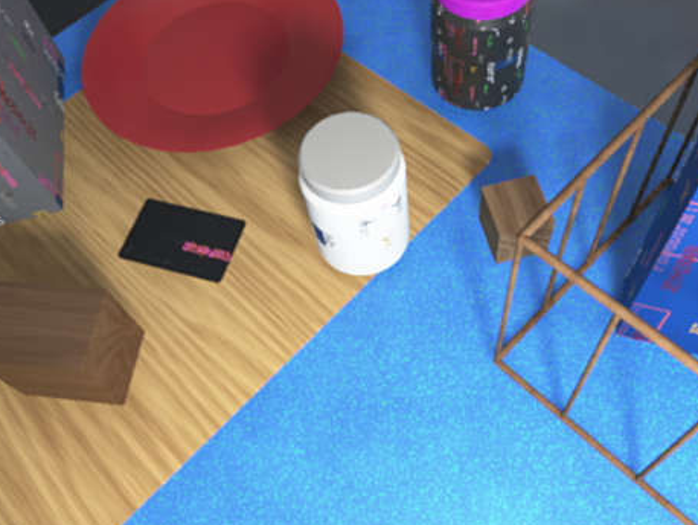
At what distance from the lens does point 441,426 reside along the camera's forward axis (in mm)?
460

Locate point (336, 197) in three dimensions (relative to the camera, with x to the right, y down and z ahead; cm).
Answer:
(-0.8, -3.8, 42.5)

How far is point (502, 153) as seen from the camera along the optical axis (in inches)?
21.63

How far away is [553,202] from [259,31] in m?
0.384

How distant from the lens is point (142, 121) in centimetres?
58.4

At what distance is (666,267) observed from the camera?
387mm

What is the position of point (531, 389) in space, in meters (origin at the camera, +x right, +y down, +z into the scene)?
(0.113, 0.079, 0.459)

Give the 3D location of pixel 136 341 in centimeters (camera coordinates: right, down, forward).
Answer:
(-14.6, 5.4, 49.8)

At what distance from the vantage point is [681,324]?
43.5 cm

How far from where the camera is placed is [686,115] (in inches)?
33.33

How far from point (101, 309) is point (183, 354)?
76 mm

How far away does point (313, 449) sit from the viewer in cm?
46.2

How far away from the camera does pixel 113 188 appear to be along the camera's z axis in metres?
0.571

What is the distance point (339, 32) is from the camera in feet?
1.967

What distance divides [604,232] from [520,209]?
0.074 meters
